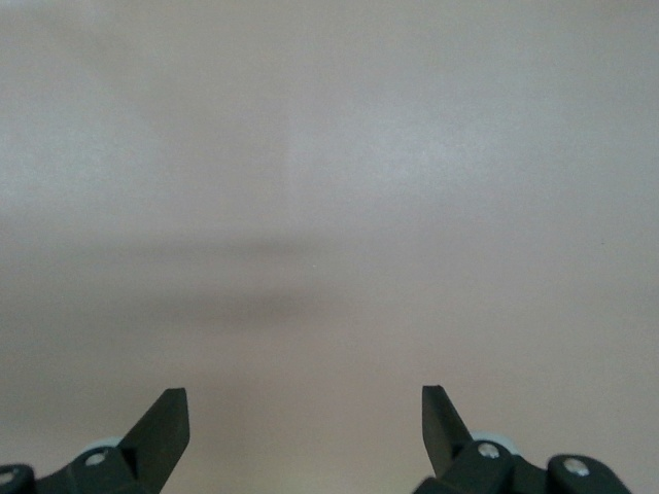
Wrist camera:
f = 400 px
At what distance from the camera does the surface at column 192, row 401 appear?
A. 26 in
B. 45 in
A
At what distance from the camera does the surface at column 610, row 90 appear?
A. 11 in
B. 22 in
B
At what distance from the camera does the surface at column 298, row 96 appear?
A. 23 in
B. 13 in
A
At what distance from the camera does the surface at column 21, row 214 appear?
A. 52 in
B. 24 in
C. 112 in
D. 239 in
B
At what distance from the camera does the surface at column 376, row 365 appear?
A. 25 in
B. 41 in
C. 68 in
A
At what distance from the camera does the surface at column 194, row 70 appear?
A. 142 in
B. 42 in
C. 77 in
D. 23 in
D
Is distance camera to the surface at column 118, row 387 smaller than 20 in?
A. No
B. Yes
A
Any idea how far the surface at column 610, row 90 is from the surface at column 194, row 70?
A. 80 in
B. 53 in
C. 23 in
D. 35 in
C
